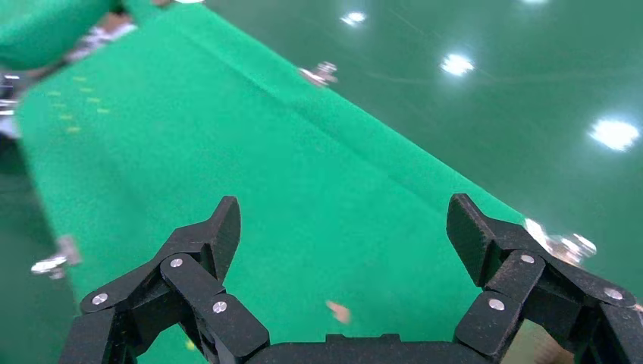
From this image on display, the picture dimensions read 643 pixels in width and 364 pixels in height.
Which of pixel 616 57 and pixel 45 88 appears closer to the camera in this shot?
pixel 616 57

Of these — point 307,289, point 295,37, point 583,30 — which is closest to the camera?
point 307,289

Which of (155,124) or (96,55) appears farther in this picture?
(96,55)

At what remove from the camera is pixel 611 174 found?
459mm

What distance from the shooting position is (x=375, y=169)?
1.774ft

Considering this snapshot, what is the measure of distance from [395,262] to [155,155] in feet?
1.643

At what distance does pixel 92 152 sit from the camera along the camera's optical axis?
0.688m

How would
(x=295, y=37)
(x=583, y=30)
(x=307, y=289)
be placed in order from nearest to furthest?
(x=307, y=289)
(x=583, y=30)
(x=295, y=37)

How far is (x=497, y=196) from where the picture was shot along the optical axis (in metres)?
0.482

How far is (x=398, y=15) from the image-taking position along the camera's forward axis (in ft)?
2.320

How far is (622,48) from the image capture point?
1.811ft

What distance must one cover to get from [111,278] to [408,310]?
0.467m

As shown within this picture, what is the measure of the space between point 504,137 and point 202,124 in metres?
0.551

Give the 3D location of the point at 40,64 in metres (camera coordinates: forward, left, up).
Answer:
(1.124, 0.971, 0.415)

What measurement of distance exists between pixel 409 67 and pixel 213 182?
0.424 meters

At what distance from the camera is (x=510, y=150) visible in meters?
0.510

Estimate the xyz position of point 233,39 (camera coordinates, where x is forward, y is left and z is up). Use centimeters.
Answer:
(78.4, 21.6, 34.9)

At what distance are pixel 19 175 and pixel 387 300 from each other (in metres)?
0.863

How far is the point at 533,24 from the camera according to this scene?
24.28 inches

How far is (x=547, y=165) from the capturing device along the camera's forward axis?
0.486 metres

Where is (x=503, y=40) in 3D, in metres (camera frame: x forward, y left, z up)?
(0.613, -0.337, 0.271)

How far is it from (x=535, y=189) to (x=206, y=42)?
762mm

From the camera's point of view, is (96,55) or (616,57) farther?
(96,55)
